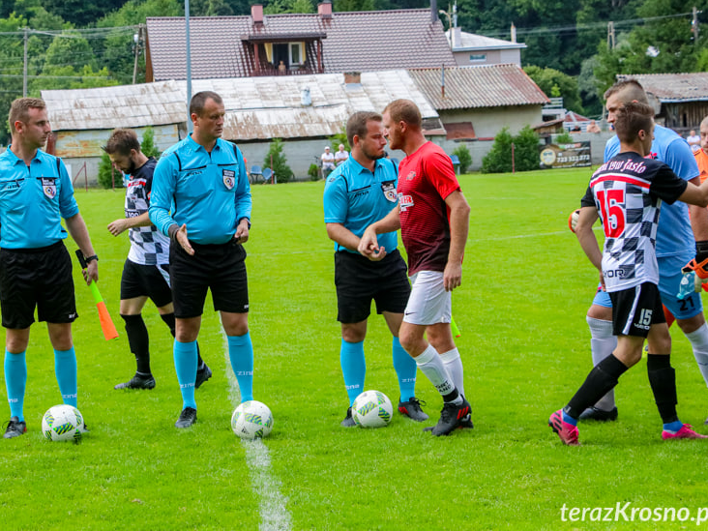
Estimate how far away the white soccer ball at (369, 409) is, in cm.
602.3
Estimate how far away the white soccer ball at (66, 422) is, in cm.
592.2
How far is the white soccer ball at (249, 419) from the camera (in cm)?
587.9
